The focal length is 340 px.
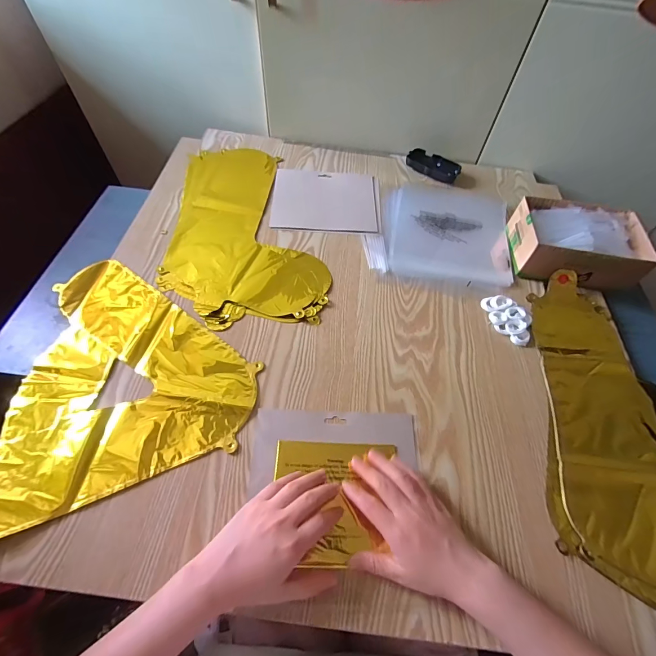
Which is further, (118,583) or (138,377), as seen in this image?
(138,377)

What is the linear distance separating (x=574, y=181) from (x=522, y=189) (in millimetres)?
416

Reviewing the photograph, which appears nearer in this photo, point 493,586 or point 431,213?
point 493,586

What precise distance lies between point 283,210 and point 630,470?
2.076 ft

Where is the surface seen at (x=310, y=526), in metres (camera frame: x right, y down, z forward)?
(-0.017, 0.186, 0.323)

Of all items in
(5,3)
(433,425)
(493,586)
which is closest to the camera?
(493,586)

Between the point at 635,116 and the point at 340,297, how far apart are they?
86.9cm

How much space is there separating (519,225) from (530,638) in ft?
1.79

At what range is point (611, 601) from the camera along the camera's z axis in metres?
0.35

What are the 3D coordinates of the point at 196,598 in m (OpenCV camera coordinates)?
(-0.107, 0.220, 0.279)

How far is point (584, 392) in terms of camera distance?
0.47m

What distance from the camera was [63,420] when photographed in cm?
40.9

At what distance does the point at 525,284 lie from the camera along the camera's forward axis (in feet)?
1.87

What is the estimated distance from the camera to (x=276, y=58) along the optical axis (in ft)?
2.13

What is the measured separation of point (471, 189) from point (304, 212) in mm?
358

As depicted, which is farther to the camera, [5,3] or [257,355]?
[5,3]

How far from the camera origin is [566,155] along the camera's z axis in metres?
0.95

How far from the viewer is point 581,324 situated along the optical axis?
1.729 ft

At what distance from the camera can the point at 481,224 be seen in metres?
0.64

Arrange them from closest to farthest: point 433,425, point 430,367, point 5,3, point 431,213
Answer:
point 433,425
point 430,367
point 431,213
point 5,3

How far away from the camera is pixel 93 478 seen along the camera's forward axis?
37.9 centimetres

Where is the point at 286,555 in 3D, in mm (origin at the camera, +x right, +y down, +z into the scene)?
(-37, 202, 304)

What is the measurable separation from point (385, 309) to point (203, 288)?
28.3 cm
